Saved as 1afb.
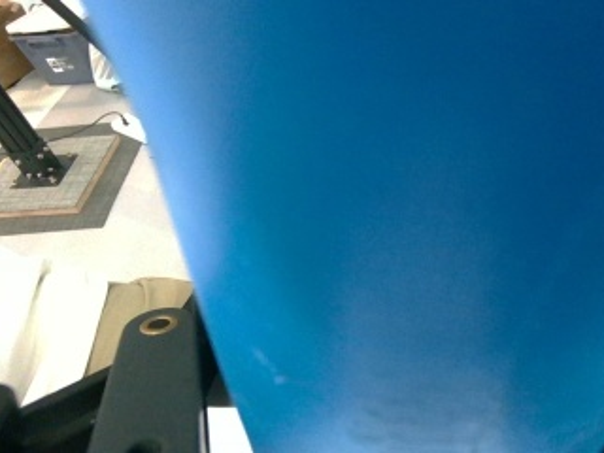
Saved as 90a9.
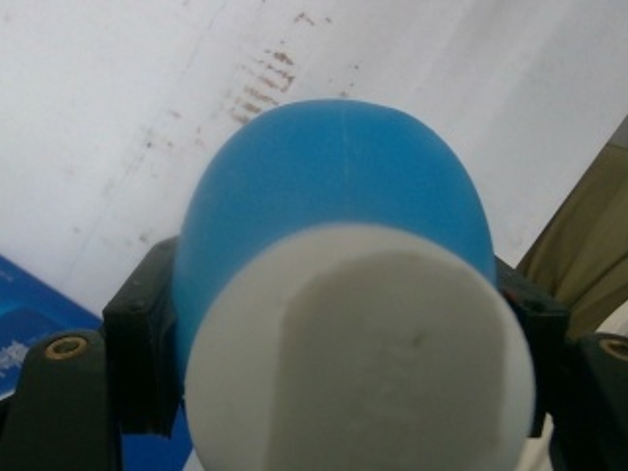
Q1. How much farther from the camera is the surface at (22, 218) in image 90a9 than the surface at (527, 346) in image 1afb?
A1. 283 millimetres

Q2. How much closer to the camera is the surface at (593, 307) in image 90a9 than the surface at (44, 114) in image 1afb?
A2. 1386 millimetres

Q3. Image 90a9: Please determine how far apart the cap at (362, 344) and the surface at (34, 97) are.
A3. Approx. 380 millimetres

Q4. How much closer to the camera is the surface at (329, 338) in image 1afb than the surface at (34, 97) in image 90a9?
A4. 271 millimetres

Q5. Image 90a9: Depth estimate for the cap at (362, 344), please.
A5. Approx. 59 millimetres

